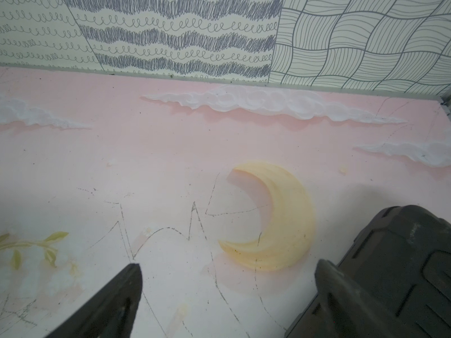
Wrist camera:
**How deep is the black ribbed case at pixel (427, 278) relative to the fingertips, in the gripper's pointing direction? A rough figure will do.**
0.04 m along the approach axis.

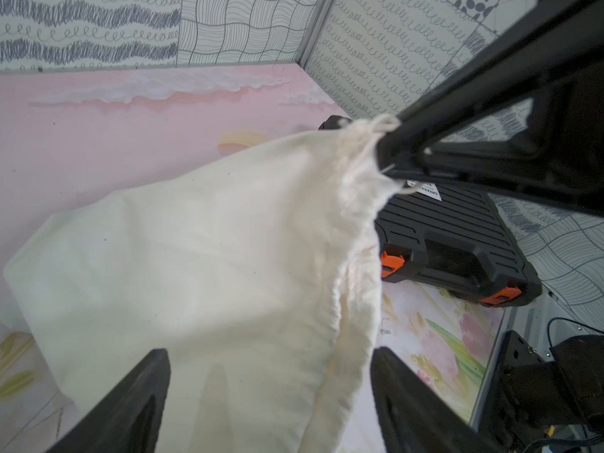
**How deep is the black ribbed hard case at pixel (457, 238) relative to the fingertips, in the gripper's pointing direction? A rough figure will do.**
0.28 m along the approach axis.

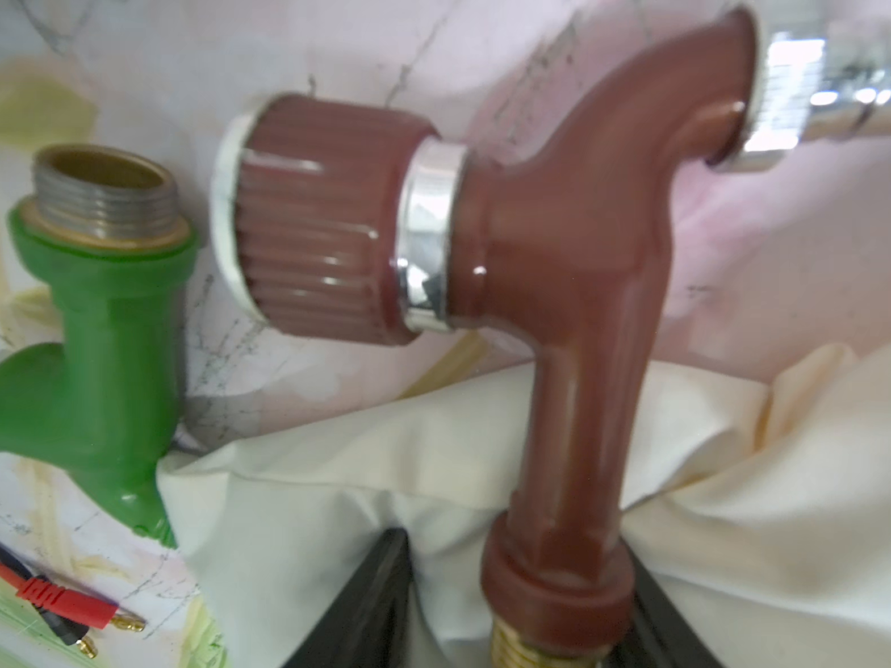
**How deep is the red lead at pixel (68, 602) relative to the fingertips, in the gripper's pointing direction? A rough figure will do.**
0.03 m along the approach axis.

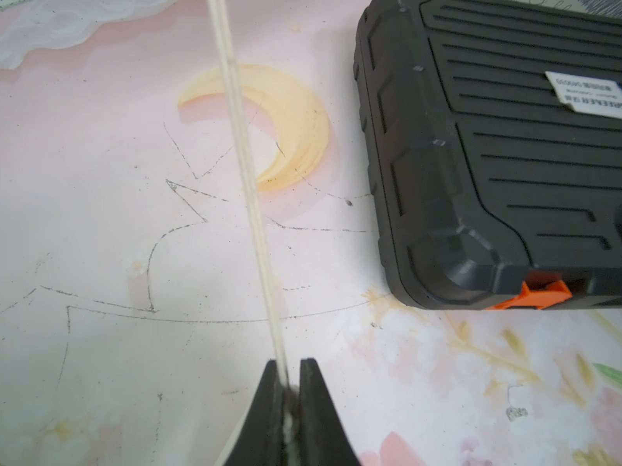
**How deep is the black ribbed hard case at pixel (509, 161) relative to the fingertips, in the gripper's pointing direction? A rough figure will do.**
0.11 m along the approach axis.

